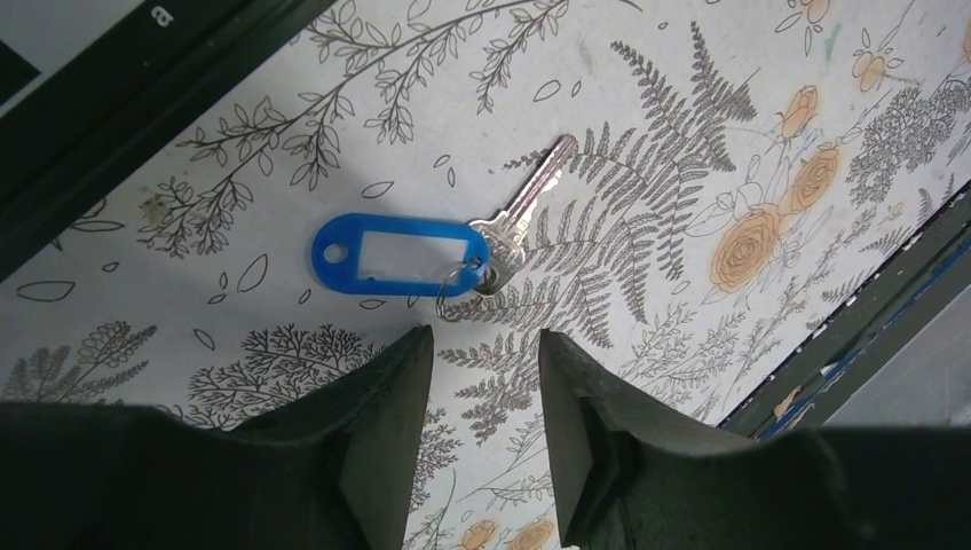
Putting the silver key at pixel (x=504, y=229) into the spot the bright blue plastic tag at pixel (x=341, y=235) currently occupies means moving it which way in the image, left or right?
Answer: left
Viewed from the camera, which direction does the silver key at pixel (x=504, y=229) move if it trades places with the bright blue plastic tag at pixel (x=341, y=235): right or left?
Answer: left
